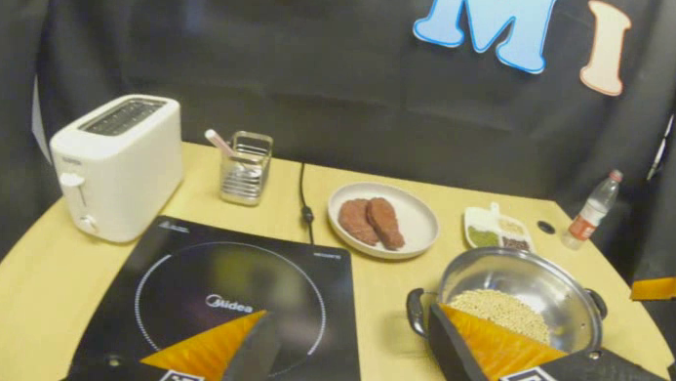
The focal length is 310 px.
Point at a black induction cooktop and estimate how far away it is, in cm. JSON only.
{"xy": [203, 275], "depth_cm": 31.8}
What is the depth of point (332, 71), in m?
0.651
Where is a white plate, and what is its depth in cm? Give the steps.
Position in the image: (416, 219)
Edges: (328, 207), (437, 234)
Apparent size = sqrt((437 - 328)^2 + (234 - 207)^2) = 112 px
Actual size: about 20.8 cm
Distance from the camera = focal length * actual size / apparent size = 310 * 20.8 / 112 = 57.6 cm
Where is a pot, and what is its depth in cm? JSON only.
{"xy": [515, 273], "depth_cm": 44.3}
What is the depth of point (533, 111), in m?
0.729
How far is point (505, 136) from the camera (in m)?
0.758
